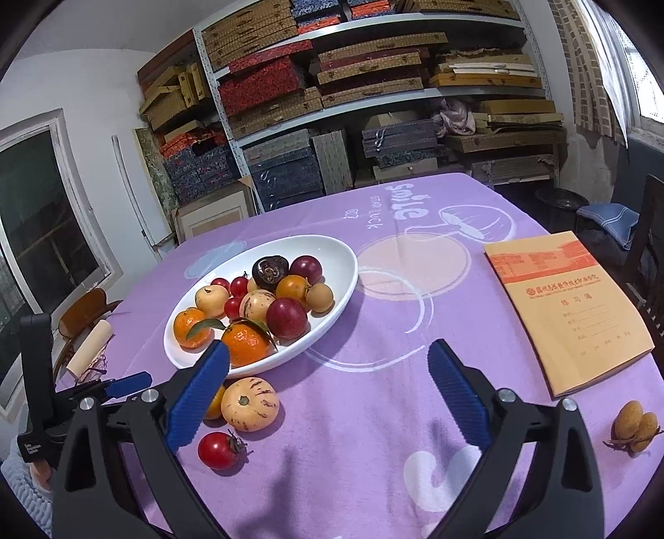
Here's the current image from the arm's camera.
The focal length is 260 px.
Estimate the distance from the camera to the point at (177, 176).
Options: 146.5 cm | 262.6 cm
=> 146.5 cm
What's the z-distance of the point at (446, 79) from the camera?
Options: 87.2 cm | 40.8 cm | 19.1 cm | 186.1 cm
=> 87.2 cm
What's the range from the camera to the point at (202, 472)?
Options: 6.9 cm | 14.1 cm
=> 14.1 cm
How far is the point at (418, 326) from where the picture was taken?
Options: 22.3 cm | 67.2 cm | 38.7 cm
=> 22.3 cm
